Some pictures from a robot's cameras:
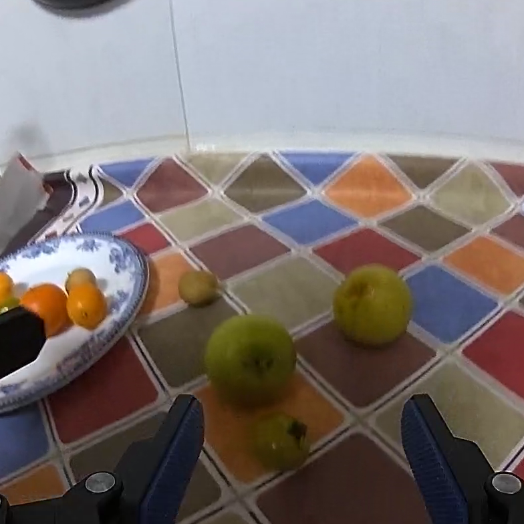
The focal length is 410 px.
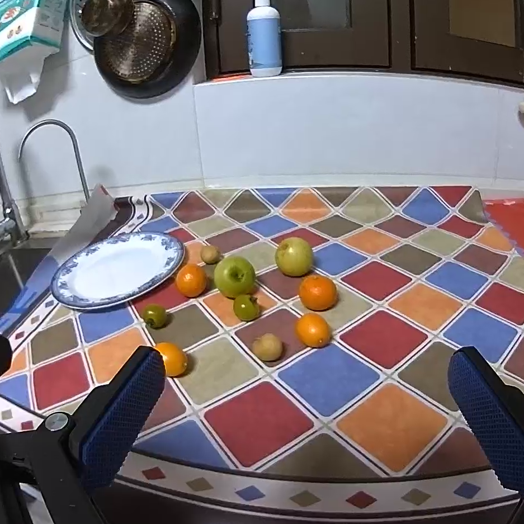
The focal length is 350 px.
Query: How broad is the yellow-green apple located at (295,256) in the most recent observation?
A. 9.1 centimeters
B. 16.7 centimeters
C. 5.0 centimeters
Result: C.
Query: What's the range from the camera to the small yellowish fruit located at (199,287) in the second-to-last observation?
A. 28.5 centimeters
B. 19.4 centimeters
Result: A.
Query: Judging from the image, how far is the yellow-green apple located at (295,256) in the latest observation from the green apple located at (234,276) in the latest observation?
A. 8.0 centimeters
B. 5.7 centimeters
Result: A.
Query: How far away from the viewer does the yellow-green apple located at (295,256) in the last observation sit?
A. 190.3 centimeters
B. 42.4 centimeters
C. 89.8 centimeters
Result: B.
